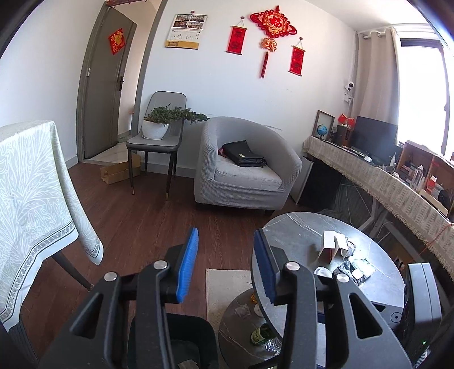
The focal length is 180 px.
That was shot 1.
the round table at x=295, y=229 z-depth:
0.41 m
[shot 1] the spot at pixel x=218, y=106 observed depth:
1.47 m
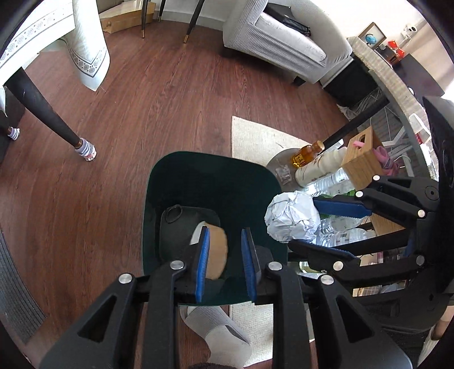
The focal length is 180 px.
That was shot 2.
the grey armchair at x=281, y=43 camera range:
0.66 m
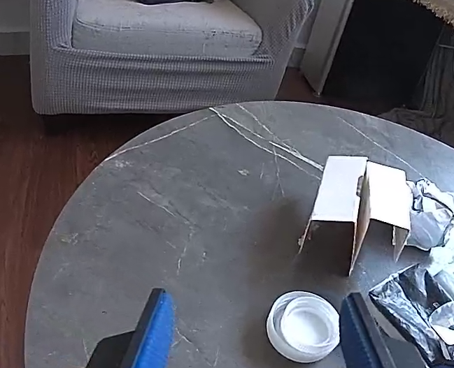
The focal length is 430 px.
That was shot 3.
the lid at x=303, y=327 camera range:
0.21 m
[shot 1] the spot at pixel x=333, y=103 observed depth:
1.47 m
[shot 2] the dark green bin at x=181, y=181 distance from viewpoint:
0.35 m
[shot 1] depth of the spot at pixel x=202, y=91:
1.39 m
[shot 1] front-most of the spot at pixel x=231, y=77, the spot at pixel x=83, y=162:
The spot at pixel x=231, y=77
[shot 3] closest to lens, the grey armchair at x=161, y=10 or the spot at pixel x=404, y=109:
The grey armchair at x=161, y=10
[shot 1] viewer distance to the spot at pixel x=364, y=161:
0.92 m
